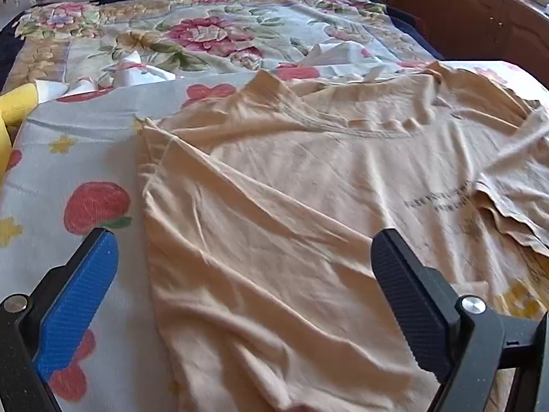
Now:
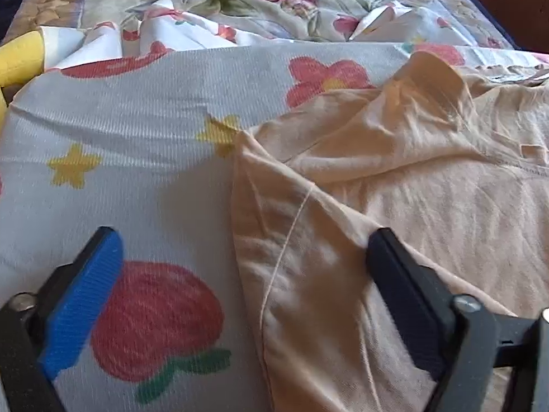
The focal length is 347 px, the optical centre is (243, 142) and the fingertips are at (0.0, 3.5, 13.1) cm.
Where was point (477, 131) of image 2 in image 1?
[304, 113]
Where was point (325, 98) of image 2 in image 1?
[199, 103]
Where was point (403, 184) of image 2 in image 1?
[239, 142]
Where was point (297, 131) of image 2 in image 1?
[179, 119]
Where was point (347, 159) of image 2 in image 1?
[199, 128]
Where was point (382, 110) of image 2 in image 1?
[225, 103]
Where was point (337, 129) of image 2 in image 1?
[198, 115]
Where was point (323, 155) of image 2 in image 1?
[187, 127]
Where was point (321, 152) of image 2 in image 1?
[187, 126]
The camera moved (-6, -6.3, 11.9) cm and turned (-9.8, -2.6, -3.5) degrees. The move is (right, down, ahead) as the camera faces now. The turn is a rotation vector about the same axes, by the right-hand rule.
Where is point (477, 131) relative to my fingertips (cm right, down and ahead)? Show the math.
Same point in image 1: (304, 113)
Lens distortion: too large to triangulate
Estimated depth ≈ 15.4 cm
Right of the camera ≈ 12.4 cm
Down from the camera ≈ -0.6 cm
Offset = (right, down, depth) − fingertips = (12.4, -0.6, 15.4) − (0.0, 3.5, 13.1) = (12.4, -4.1, 2.3) cm
Would closing now pinch that exact spot? no
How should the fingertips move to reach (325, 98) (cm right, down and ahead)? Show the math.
Same point in image 1: (199, 103)
Lens distortion: small
With the camera's turn undone = (199, 103) rotated by (9.8, 2.6, 3.5) degrees = (218, 39)
Disparity in x = 218 − 325 = -107 px
Pixels from centre = 218 − 243 = -25 px
Depth = (focal length × move right − pixels from centre × move ahead) ÷ disparity = (347 × (-6) − (-25) × 11.9) ÷ (-107) = (-2082 − (-297.5)) ÷ (-107) = -1784.5 ÷ (-107) = 16.7 cm
Right of the camera = (x − centre x) × depth ÷ focal length = (325 − 243) × 16.7 ÷ 347 = 3.9 cm
Down from the camera = (y − centre y) × depth ÷ focal length = (98 − 142) × 16.7 ÷ 347 = -2.1 cm
Offset = (right, down, depth) − fingertips = (3.9, -2.1, 16.7) − (0.0, 3.5, 13.1) = (3.9, -5.6, 3.6) cm
Would closing now pinch that exact spot? no
